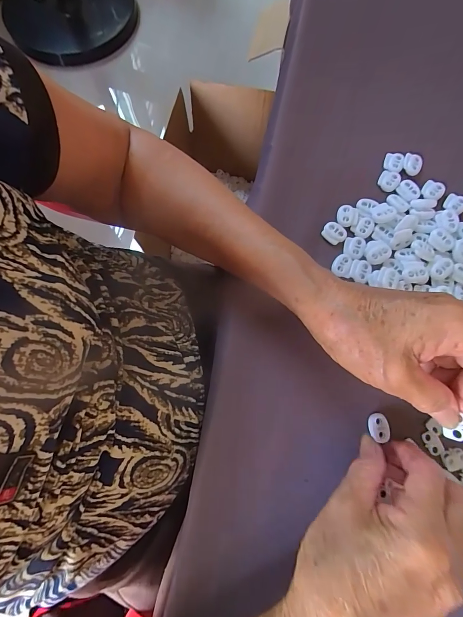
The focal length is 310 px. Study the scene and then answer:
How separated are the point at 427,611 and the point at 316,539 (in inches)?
2.33

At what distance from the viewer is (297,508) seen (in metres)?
0.239

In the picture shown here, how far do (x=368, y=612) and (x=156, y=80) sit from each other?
6.429ft

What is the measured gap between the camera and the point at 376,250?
11.21 inches

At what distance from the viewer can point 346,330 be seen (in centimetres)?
18.6

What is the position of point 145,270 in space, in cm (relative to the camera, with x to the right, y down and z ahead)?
(-8.9, -3.9, 32.3)

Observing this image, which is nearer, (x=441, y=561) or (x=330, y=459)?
(x=441, y=561)

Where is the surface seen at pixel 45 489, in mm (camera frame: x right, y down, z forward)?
(-109, 106, 184)

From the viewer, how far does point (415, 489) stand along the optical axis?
0.610 feet

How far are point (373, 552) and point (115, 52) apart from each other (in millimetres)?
1569

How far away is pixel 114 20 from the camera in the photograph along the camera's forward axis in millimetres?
1073

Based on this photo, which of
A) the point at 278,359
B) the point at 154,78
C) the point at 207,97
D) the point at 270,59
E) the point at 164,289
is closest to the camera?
the point at 278,359

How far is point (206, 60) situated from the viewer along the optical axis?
52.86 inches

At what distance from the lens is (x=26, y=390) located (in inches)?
6.38

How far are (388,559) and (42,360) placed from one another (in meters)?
0.210

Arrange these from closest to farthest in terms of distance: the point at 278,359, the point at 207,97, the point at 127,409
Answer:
the point at 127,409
the point at 278,359
the point at 207,97

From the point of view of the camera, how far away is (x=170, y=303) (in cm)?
31.3

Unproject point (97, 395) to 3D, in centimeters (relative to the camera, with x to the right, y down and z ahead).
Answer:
(-9.2, 5.9, 21.4)

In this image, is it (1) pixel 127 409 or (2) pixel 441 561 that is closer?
(2) pixel 441 561

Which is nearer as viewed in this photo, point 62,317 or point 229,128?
point 62,317

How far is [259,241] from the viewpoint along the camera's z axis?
221mm

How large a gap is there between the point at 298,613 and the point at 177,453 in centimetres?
13.3

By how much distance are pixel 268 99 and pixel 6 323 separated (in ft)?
2.189
